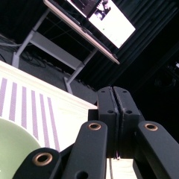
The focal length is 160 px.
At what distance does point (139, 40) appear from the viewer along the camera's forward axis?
2562mm

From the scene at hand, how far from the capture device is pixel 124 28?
6.717ft

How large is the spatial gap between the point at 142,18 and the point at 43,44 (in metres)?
1.50

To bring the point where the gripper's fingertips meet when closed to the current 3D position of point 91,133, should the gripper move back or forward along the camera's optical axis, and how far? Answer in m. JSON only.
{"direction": "back", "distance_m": 0.047}

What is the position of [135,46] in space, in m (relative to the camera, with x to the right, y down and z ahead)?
(0.748, -0.698, 2.600)

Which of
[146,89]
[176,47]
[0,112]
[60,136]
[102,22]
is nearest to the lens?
[0,112]

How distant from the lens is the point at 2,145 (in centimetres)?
19.7

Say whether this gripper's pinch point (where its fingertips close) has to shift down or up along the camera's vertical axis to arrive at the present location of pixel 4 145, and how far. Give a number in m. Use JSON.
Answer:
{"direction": "down", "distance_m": 0.059}

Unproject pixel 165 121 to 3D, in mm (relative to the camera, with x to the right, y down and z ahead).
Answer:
(727, 301, 1499)

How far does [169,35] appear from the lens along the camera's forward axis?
151.8cm

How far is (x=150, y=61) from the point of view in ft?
5.38

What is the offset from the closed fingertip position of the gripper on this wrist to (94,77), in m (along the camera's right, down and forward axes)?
(0.069, -0.202, 2.621)

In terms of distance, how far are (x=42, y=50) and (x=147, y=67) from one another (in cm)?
147.4

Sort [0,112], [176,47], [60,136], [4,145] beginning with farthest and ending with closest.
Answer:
1. [176,47]
2. [60,136]
3. [0,112]
4. [4,145]

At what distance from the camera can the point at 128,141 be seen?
0.08 meters

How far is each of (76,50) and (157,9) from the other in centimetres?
136.8

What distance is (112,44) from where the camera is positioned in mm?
2287

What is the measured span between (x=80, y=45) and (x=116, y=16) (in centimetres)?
60.2

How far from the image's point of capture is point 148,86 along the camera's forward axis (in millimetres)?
1730

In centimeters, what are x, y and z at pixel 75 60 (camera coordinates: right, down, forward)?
(-19.1, -38.3, 217.7)

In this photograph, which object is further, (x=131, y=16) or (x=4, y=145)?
(x=131, y=16)

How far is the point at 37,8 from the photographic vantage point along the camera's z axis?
1986mm

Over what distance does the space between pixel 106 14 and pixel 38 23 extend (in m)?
0.78

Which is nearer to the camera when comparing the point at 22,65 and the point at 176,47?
the point at 176,47

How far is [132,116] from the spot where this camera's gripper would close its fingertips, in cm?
3.7

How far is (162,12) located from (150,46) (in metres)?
1.25

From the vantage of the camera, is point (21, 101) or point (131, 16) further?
point (131, 16)
